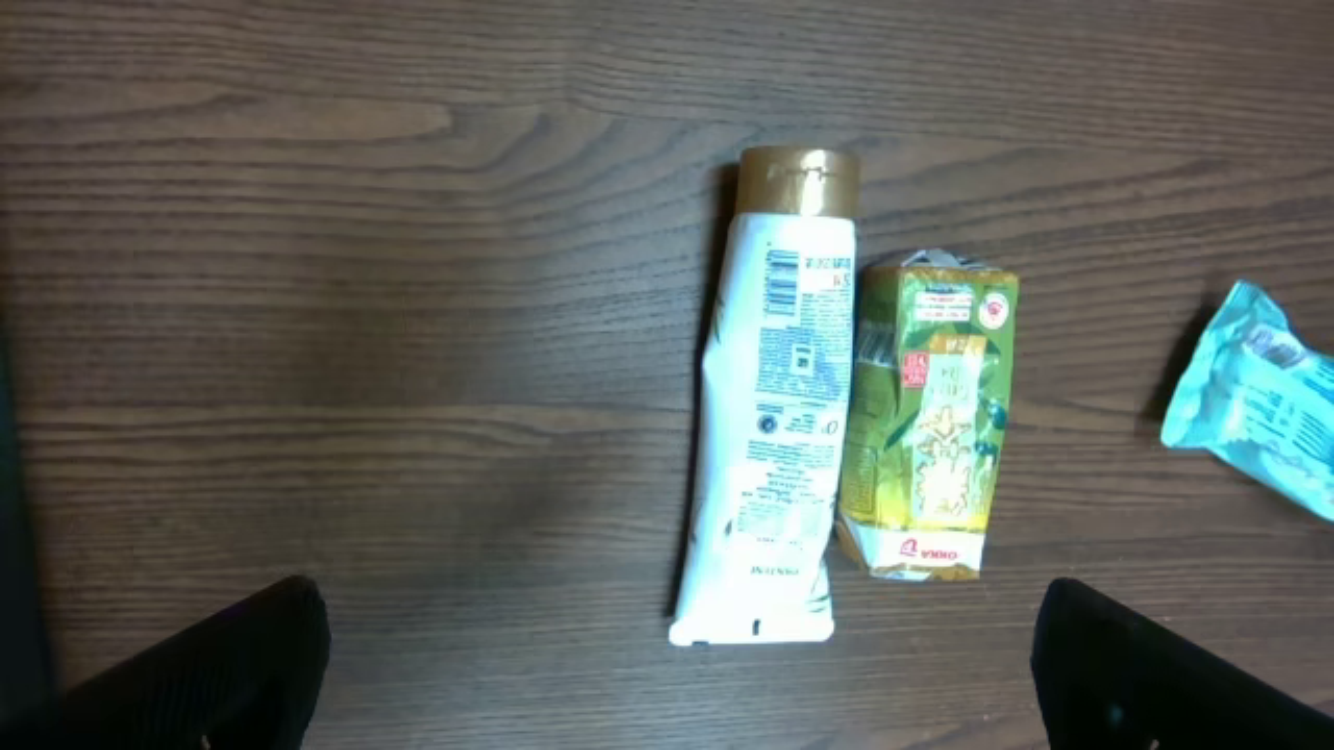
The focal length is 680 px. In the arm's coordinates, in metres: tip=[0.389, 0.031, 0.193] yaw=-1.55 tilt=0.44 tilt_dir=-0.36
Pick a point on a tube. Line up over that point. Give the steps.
Tube: pixel (776, 396)
Where the gripper would land: (586, 431)
Offset right in the picture ~ 0.073 m
Offset up in the picture ~ 0.017 m
Picture right, in the arm's axes = (cos(yaw), sin(yaw)) = (cos(-1.55), sin(-1.55)) = (0.021, -1.000)
Picture up, in the arm's axes = (-sin(yaw), cos(yaw)) = (1.000, 0.021)
Move = offset right * picture right + offset up * picture up = 0.073 * (0.021, -1.000) + 0.017 * (1.000, 0.021) = (0.019, -0.073) m
Goal = tip + move = (0.389, 0.031) + (0.019, -0.073) = (0.408, -0.042) m
Distance to move = sqrt(0.019**2 + (-0.073)**2) = 0.075 m
Already lined up (within 0.02 m)? 0.075 >= 0.02, so no
